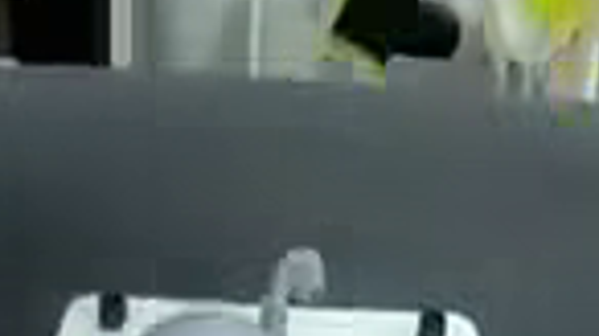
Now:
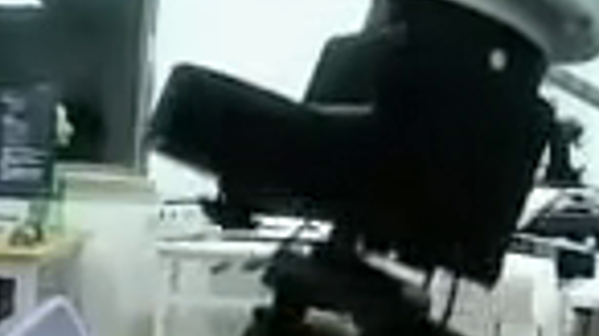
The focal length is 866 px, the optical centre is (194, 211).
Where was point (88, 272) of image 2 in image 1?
out of view
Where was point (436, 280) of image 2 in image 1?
moved
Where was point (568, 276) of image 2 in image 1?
out of view
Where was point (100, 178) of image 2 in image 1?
out of view
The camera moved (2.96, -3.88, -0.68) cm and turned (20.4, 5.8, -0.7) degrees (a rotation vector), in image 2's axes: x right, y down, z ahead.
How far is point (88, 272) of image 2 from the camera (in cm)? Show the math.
Same point in image 1: out of view, so can't triangulate
Depth ≈ 266.2 cm
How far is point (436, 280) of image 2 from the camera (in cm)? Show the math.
Same point in image 1: it moved, so can't triangulate
Depth ≈ 23.6 cm
